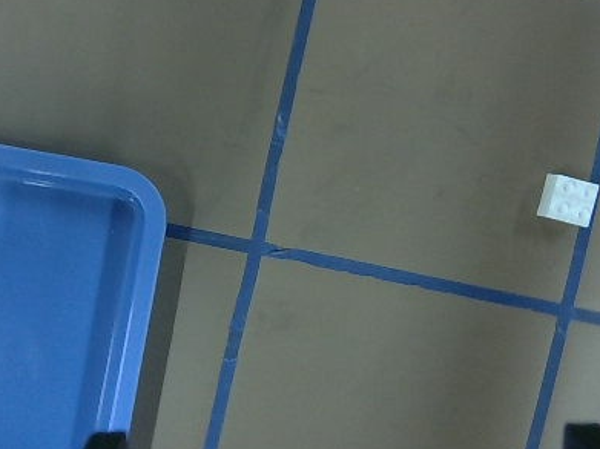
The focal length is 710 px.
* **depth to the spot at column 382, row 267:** 525 millimetres
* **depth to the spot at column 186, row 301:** 516 millimetres
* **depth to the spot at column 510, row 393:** 544 millimetres
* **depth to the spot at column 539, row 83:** 520 millimetres
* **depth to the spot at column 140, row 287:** 484 millimetres
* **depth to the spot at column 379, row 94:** 511 millimetres
